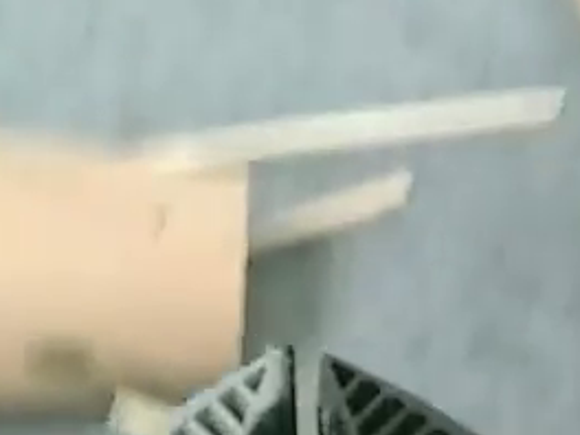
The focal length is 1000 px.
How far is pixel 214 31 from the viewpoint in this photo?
0.388 metres

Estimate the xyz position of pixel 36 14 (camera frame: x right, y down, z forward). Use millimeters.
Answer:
(-99, -80, 401)

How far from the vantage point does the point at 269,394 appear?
0.117 meters

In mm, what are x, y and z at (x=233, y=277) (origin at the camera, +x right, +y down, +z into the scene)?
(-13, 14, 234)

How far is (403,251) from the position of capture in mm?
288

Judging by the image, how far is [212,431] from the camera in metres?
0.112

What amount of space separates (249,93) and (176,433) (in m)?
0.261

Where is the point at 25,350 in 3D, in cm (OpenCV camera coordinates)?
(-5.9, 3.0, 23.1)

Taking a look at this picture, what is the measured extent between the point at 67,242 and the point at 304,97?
140 mm

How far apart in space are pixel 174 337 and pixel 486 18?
207 mm

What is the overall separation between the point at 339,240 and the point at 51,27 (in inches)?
6.66

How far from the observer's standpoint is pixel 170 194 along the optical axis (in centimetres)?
24.8

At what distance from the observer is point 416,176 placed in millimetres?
309

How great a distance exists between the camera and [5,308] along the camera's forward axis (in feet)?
0.751

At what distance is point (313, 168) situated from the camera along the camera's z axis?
323 millimetres

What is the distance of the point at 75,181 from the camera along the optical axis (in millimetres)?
249
